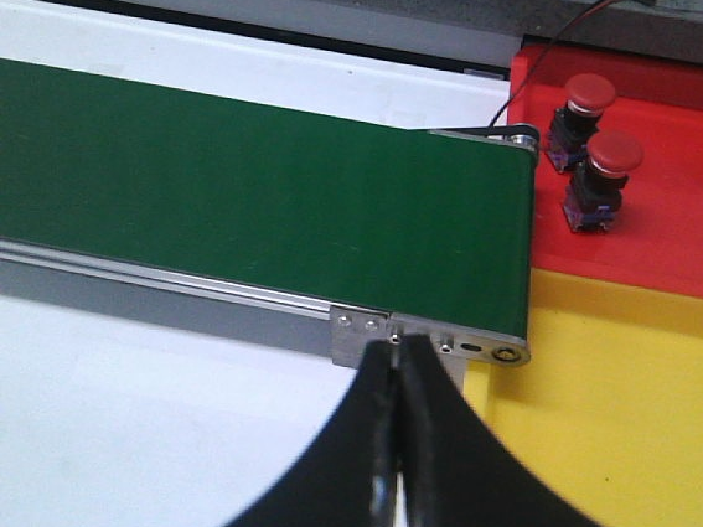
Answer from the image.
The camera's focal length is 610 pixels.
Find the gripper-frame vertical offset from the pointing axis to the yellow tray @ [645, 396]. It's 171 mm down in the gripper's frame.
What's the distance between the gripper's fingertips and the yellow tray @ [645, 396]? The gap is 327 mm.
